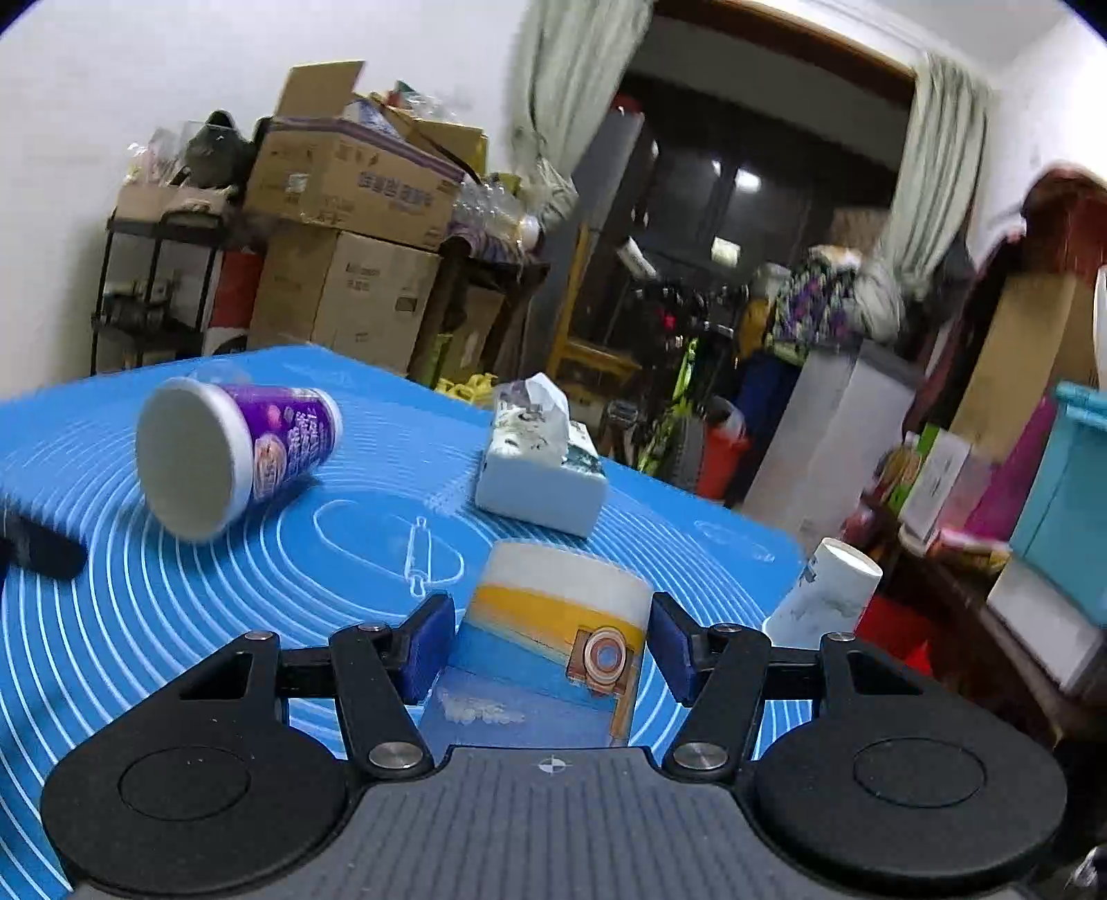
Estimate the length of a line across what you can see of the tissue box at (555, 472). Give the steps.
Real size ~ 8.8 cm
Opposite edges: (485, 453), (607, 486)
Apparent size = sqrt((607 - 485)**2 + (486 - 453)**2) = 126 px
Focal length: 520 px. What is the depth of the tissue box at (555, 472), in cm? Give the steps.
Depth = focal length * real size / apparent size = 520 * 8.8 / 126 = 36.3 cm
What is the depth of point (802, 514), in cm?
136.6
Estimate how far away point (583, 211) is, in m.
2.07
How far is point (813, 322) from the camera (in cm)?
181.2
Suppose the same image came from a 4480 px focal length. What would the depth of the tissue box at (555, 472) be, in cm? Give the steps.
Depth = focal length * real size / apparent size = 4480 * 8.8 / 126 = 312.9 cm
